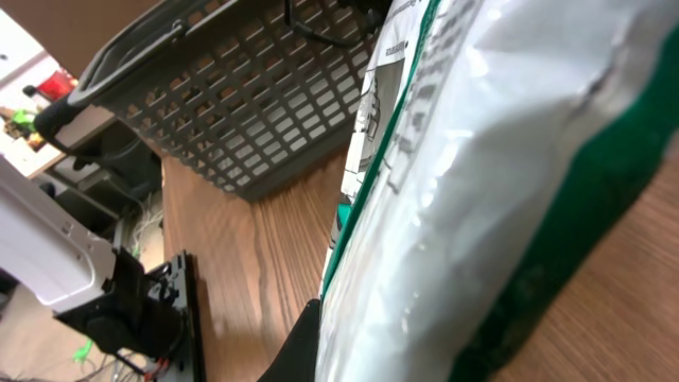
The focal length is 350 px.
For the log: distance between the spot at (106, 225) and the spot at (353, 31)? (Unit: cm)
254.3
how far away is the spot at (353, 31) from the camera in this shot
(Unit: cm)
45.3
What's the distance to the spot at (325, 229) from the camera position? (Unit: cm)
47.5
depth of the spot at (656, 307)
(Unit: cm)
27.1
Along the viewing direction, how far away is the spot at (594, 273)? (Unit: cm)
30.3
